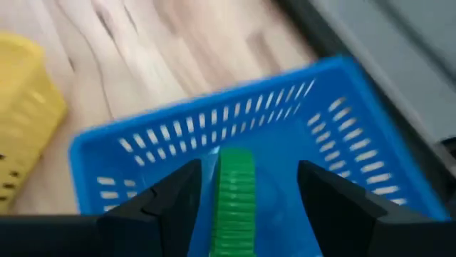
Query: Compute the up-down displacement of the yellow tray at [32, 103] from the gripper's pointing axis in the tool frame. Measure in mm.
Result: 27 mm up
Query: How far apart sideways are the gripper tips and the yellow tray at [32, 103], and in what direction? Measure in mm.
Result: 116 mm left
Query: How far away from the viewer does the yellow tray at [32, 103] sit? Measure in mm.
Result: ~123 mm
